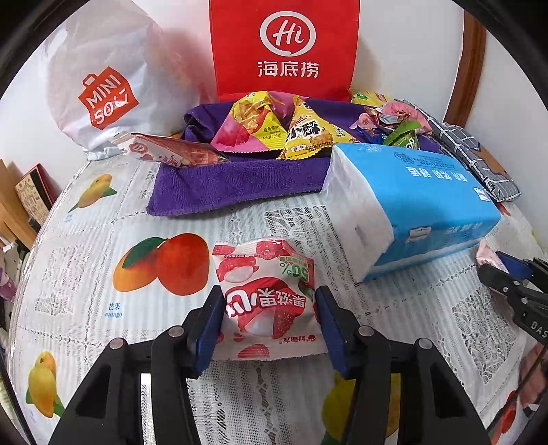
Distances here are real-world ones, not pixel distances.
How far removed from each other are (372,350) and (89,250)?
22.5 cm

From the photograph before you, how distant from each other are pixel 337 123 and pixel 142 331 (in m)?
0.361

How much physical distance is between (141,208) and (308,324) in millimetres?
177

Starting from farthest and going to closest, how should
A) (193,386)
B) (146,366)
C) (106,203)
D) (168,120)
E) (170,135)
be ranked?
(170,135), (168,120), (106,203), (193,386), (146,366)

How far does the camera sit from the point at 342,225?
0.470 ft

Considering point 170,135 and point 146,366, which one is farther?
point 170,135

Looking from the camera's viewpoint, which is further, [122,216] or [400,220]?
[122,216]

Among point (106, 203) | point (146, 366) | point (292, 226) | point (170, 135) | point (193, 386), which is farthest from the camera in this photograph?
point (170, 135)

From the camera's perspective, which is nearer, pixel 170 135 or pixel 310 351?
pixel 310 351

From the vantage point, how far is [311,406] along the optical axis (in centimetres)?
8.3

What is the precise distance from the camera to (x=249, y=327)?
3.73 inches

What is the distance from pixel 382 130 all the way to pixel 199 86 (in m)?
0.300

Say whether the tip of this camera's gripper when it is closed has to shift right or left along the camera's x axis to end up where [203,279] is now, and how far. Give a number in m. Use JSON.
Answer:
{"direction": "left", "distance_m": 0.043}

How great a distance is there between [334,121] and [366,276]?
282 millimetres

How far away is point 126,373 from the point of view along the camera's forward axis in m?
0.050

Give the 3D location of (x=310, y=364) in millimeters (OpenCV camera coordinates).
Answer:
(22, 69, 99)

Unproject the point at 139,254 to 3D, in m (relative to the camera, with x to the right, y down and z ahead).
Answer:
(-0.104, 0.013, 0.143)

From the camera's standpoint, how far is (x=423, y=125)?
0.686 feet

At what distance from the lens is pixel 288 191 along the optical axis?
168 millimetres

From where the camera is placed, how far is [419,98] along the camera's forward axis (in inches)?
14.84

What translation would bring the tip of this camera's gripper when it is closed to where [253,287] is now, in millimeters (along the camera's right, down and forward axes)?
(-8, -10, -28)

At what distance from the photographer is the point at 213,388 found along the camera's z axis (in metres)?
0.089

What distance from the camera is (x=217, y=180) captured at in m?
0.148

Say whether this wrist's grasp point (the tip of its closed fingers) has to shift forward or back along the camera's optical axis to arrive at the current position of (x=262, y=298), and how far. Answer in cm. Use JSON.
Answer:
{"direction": "back", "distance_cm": 3.1}

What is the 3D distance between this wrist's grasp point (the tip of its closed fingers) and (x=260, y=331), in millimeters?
38

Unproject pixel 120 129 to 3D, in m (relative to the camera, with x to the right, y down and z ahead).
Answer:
(-0.233, -0.169, 0.234)

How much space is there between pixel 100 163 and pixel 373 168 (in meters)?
0.381
